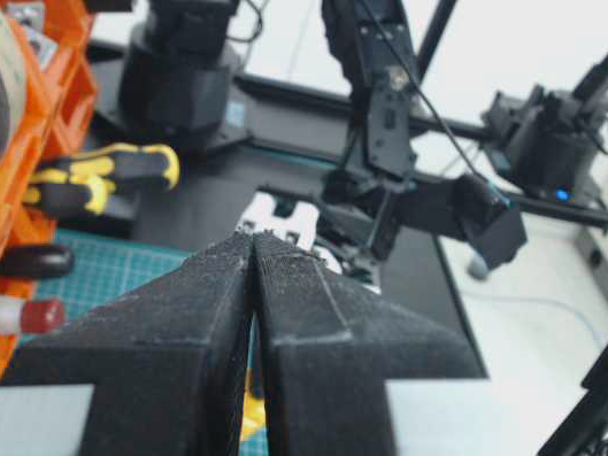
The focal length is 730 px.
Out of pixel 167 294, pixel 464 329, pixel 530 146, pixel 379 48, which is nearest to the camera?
pixel 167 294

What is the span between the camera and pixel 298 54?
1.999m

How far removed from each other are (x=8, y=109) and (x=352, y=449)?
0.243 m

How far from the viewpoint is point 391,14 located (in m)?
0.558

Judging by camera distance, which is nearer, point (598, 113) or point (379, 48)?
point (379, 48)

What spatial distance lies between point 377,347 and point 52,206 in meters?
0.363

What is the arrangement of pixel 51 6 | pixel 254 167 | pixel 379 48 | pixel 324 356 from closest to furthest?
pixel 324 356
pixel 51 6
pixel 379 48
pixel 254 167

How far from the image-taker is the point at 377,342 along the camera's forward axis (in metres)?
0.076

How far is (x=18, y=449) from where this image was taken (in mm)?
64

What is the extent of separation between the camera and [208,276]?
116 millimetres

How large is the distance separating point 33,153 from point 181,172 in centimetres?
44.3

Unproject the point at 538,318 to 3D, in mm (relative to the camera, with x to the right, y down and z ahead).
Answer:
(637, 247, 2026)

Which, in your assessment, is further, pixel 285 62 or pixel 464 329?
pixel 285 62

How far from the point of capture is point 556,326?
202.3 cm

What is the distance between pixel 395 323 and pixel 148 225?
60.8 centimetres

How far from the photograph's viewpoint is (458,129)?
1047 millimetres

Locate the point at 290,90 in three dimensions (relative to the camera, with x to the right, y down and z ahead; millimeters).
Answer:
(-18, -184, 970)

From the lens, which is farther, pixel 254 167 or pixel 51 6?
pixel 254 167

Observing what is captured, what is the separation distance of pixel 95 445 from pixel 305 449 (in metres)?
0.019

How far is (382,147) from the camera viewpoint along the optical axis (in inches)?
20.82

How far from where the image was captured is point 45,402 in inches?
2.68

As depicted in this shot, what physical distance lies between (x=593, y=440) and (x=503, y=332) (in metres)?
1.440

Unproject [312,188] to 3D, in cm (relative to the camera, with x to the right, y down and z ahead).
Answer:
(0.9, -4.3, 81.1)
